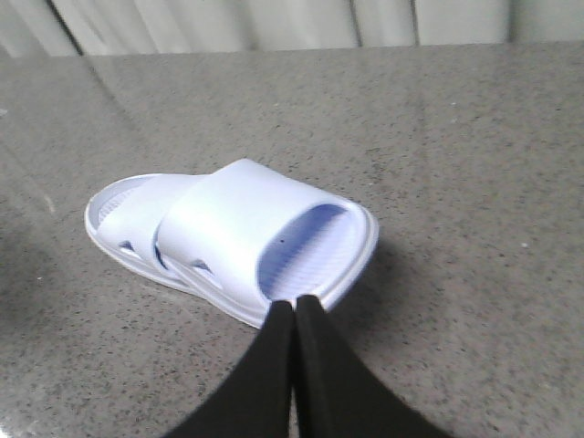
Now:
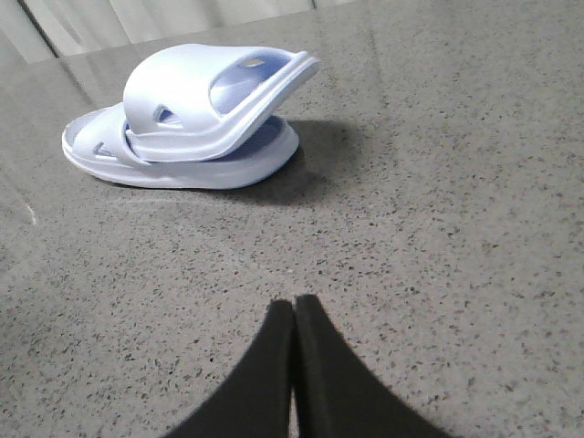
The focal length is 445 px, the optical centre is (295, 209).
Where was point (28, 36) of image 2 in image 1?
[53, 29]
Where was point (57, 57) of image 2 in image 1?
[81, 54]
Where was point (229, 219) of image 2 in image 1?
hidden
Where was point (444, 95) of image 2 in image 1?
[505, 228]
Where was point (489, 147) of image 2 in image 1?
[555, 327]
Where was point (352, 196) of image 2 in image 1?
[398, 363]
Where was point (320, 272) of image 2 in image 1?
out of view
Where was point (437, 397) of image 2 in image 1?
out of view
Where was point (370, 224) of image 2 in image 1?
hidden
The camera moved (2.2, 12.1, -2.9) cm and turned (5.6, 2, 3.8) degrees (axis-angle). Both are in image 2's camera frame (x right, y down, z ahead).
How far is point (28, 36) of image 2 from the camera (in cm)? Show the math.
Same point in image 1: (53, 29)
Lens distortion: small
With the camera's turn undone = (53, 29) rotated by (-5.6, -2, -3.8) degrees = (31, 91)
Shift in y = 91 − 36 = 55 px
Pixels from centre = 91 − 209 = -118 px
Depth = (focal length × move down − pixels from centre × move ahead) ÷ shift = (445 × 12.1 − (-118) × (-2.9)) ÷ 55 = (5384.5 − 342.2) ÷ 55 = 5042.3 ÷ 55 = 91.7 cm
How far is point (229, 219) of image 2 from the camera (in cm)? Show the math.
Same point in image 1: hidden, so can't triangulate
Depth by eye ≈ 31.1 cm
